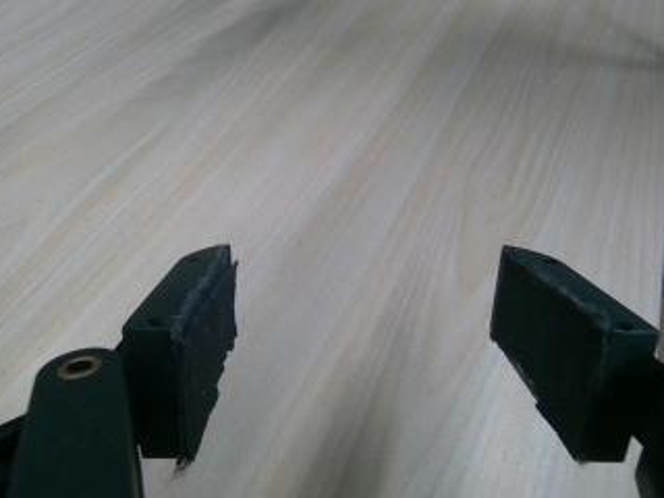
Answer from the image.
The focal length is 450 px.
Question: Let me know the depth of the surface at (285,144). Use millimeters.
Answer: The depth is 213 mm.

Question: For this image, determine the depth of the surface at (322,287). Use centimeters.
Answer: That's 16.9 cm.

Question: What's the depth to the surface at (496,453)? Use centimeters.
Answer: The surface at (496,453) sits about 13.9 cm away.

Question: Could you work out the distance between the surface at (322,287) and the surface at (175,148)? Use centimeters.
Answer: That's roughly 10.0 cm.

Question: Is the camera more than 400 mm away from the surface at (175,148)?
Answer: No.

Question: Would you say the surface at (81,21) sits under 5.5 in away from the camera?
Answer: No.

